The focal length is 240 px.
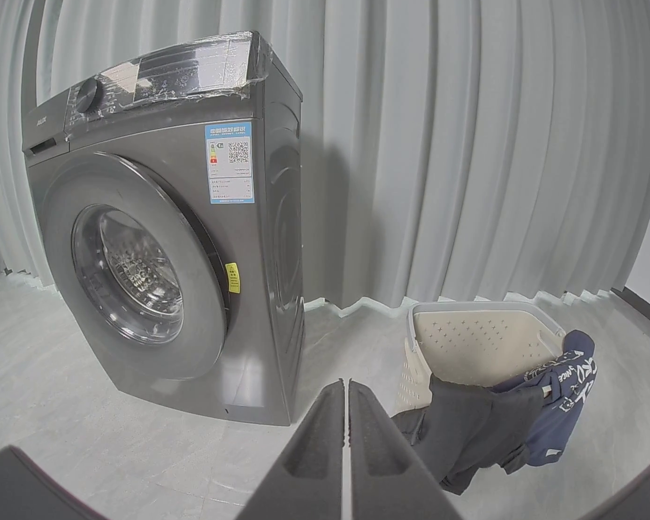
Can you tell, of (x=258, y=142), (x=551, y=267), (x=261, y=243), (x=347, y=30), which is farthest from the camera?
(x=551, y=267)

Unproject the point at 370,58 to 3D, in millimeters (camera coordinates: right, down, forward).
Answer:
(145, -682, 674)

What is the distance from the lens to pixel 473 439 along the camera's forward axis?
336 millimetres

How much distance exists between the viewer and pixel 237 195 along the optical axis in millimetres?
328

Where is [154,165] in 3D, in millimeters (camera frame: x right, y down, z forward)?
(-257, -138, 311)

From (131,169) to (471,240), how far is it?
1.137m

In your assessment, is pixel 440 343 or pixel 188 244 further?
pixel 440 343

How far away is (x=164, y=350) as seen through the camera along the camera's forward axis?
1.465ft

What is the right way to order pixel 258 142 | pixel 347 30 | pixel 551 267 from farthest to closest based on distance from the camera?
pixel 551 267
pixel 347 30
pixel 258 142

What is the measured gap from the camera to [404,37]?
0.636 meters

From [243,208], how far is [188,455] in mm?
648

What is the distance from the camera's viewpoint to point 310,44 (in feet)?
2.183

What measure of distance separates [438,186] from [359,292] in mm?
562

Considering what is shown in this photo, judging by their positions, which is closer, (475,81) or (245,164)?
(245,164)

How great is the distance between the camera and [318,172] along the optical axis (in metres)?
0.885

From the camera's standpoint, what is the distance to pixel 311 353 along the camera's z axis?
2.821ft

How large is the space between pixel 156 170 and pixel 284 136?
0.238m

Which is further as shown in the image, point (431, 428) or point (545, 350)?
point (545, 350)

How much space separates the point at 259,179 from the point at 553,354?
71.6 cm

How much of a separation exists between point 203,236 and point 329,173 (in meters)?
0.629

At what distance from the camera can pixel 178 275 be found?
1.171ft

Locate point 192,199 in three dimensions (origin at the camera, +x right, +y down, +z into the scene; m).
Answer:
(-0.196, -0.087, 0.332)

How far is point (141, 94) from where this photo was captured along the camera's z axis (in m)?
0.259
